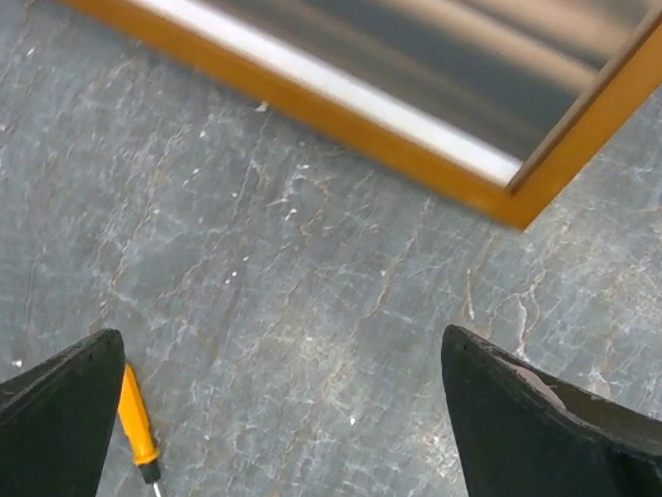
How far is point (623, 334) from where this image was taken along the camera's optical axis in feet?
1.217

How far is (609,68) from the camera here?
12.58 inches

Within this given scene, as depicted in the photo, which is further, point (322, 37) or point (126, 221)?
point (126, 221)

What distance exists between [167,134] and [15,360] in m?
0.209

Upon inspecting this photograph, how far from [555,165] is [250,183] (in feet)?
0.648

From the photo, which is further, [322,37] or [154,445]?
[154,445]

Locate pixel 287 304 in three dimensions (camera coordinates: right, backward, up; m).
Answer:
(-0.031, -0.384, -0.039)

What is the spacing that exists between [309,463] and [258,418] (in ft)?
0.157

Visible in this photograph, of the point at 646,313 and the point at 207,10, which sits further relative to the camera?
the point at 646,313

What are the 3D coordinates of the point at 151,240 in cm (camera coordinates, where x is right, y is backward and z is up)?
(-13.0, -38.9, 0.5)

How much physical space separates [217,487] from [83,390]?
31.5 cm

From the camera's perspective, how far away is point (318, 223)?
380 millimetres

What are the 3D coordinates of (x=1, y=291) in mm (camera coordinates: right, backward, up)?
(-251, -397, -33)

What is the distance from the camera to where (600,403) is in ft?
0.307

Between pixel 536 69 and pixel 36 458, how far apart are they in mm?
330

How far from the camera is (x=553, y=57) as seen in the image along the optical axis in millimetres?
328

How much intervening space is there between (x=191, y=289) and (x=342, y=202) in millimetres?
124

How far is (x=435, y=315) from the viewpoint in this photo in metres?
0.377

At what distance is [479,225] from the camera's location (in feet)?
1.228

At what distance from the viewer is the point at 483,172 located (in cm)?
37.7

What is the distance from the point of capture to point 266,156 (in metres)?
0.381
